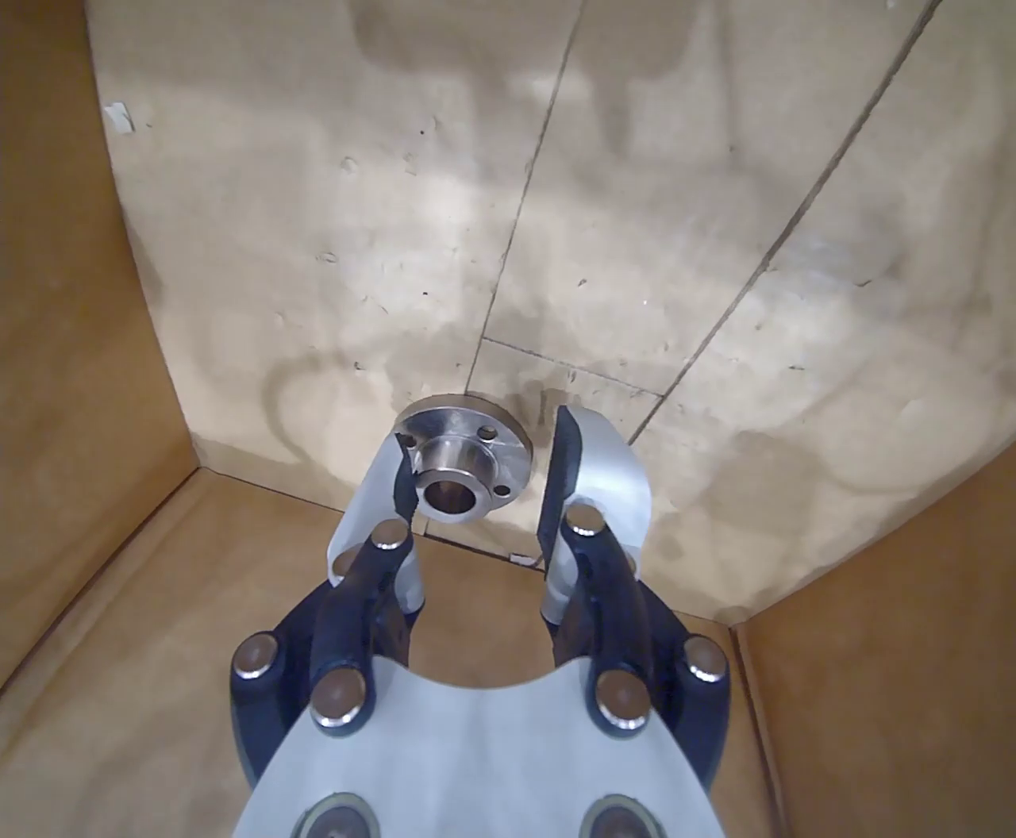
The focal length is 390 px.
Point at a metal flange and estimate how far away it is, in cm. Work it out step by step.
Position in the image: (471, 452)
Endpoints: (450, 394), (486, 514)
Size in the image = √((486 − 450)² + (514 − 394)²) = 125 px
Real size ≈ 4.7 cm
Distance from the camera = focal length × real size ÷ size in the image = 390 × 4.7 ÷ 125 = 14.7 cm
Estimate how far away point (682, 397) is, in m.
0.124
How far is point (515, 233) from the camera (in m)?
0.101
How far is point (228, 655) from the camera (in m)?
0.139
